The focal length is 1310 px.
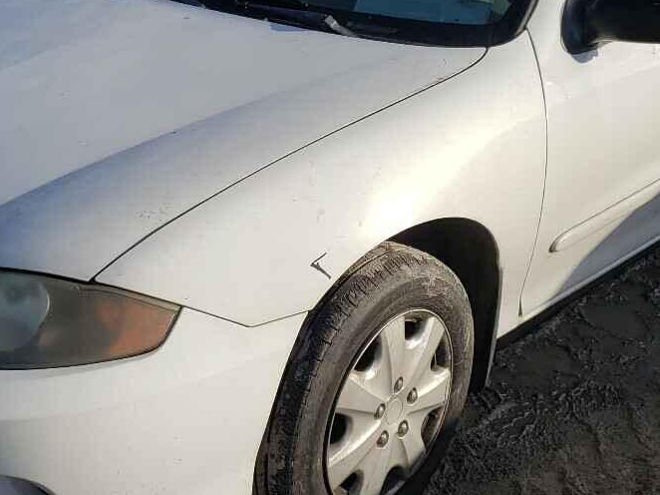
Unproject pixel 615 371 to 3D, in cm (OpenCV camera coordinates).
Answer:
(82, 35, 392)

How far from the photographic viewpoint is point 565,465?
11.3 ft

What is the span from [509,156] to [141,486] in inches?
46.3

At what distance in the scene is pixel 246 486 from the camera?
8.80 feet

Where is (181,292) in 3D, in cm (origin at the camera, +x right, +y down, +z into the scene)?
(-28, 8, 245)

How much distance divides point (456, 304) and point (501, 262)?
22 centimetres

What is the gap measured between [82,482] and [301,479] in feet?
1.65

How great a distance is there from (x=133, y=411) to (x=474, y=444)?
1.34 meters

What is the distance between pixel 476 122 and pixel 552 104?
0.99ft

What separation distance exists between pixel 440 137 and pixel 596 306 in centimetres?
157

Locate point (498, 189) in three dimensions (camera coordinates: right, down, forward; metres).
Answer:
(0.39, -0.14, 3.07)

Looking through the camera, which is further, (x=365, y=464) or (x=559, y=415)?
(x=559, y=415)

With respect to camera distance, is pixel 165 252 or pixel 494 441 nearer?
pixel 165 252

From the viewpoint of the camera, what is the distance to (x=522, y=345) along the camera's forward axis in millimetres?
4021

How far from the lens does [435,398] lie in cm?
309

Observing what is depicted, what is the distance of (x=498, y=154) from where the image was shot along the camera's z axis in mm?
3049

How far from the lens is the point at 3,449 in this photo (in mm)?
2357

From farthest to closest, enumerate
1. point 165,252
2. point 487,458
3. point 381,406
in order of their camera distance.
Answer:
1. point 487,458
2. point 381,406
3. point 165,252

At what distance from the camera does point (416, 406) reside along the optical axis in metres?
3.03

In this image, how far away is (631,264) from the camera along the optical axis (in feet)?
13.2

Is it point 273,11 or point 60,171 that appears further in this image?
point 273,11

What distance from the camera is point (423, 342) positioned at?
2.98 metres

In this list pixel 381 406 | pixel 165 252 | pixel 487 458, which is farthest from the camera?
pixel 487 458
